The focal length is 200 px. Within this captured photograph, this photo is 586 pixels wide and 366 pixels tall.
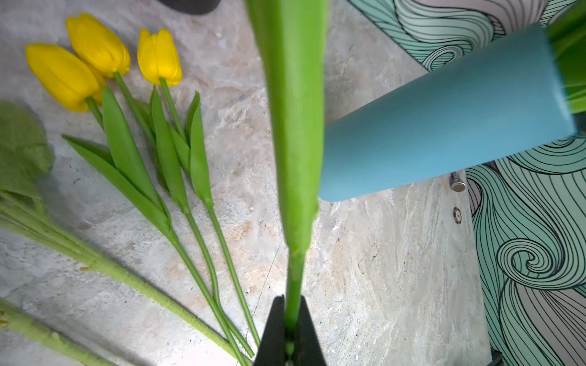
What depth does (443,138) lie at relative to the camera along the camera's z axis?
0.511 ft

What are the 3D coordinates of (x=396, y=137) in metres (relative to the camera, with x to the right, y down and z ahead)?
(0.094, -0.040, 0.180)

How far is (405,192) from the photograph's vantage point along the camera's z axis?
1.398ft

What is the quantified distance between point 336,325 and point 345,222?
133 millimetres

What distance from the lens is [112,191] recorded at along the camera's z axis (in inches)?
6.99

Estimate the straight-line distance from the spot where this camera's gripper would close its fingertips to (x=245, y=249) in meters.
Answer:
0.146

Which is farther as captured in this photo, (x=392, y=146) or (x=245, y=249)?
(x=245, y=249)

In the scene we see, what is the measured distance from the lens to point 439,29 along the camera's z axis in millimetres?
519

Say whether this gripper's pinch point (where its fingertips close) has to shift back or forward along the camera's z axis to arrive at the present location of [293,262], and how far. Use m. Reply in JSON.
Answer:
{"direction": "back", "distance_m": 0.024}

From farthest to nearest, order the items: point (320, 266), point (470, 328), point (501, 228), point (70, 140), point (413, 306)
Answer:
point (501, 228), point (470, 328), point (413, 306), point (320, 266), point (70, 140)

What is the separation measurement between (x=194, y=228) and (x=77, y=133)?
12.0 cm

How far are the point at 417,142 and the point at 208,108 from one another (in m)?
0.213

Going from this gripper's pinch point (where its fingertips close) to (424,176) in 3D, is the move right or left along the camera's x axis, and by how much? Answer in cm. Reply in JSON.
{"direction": "right", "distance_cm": 12.5}

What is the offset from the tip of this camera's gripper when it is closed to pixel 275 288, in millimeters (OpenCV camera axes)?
(-16, 62, 148)

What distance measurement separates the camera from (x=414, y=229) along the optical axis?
423 millimetres

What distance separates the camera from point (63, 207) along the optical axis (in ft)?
0.527

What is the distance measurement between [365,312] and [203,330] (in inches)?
9.39

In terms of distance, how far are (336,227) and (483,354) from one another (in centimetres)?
56.0

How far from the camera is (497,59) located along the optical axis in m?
0.129

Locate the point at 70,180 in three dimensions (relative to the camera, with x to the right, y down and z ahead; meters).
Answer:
(-0.176, -0.005, 0.165)

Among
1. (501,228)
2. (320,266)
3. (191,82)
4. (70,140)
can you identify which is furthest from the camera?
(501,228)

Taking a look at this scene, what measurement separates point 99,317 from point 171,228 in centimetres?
7.9

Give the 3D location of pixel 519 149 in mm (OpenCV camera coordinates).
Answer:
(159, -24, 141)

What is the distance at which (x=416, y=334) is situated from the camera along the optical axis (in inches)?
14.73

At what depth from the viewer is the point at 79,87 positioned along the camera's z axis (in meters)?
0.153

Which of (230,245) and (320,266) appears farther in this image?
(320,266)

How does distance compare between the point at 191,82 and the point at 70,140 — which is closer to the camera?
the point at 70,140
